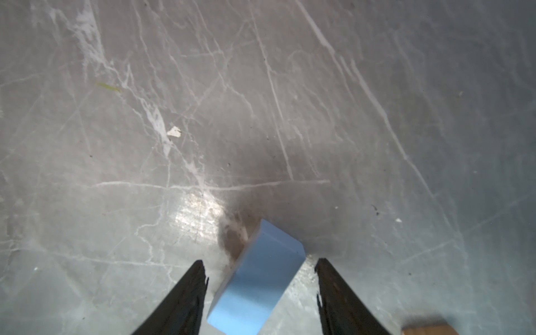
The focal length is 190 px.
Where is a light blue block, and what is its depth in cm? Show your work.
Pixel: (268, 263)
Edges: (232, 268), (279, 298)
Span in the image = √((279 - 232)² + (298 - 268)²) = 56 px
True span ≈ 3.0 cm
Distance from the camera = focal length × true span / span in the image = 190 × 3.0 / 56 = 10.2 cm
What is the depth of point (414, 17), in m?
0.093
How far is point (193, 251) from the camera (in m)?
0.116
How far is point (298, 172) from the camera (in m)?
0.106
